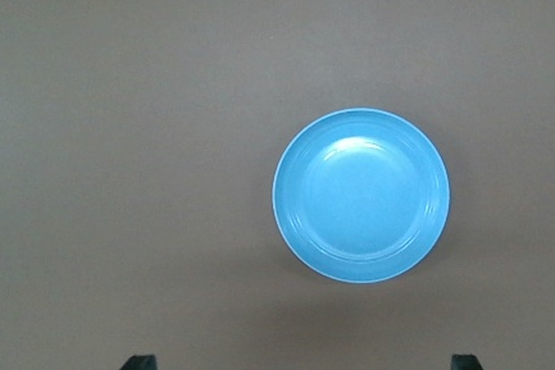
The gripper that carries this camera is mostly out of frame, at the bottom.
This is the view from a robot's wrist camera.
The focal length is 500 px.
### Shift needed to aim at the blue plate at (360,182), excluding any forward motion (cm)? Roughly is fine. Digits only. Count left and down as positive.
(-4, -2)

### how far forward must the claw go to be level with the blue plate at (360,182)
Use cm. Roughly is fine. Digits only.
41

